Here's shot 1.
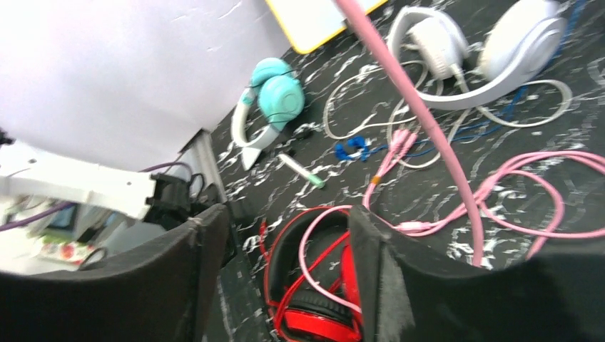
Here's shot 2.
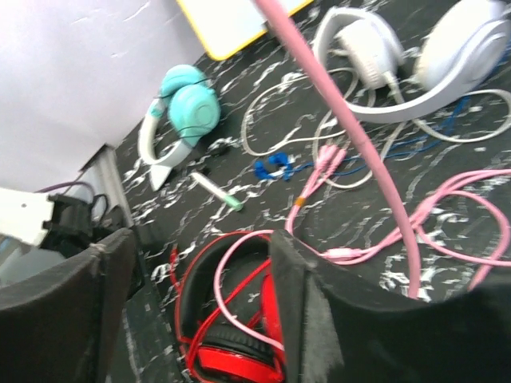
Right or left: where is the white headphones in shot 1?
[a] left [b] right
b
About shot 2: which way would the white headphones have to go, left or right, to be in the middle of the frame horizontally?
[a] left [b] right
a
